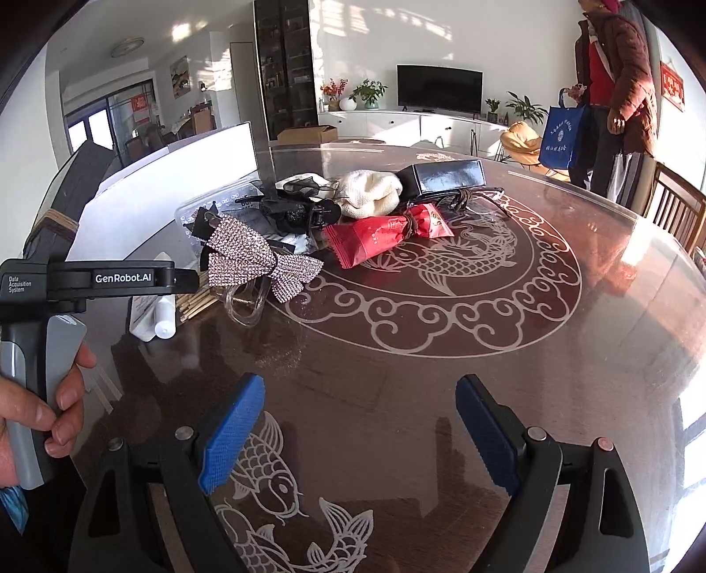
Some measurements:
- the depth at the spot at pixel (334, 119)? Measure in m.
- 2.622 m
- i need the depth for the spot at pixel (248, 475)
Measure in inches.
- 4.3 in
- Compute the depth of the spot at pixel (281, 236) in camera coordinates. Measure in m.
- 0.214 m
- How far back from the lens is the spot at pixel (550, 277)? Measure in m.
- 0.202 m
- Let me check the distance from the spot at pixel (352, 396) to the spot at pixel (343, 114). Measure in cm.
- 323.7 cm
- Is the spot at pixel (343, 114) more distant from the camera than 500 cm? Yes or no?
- no
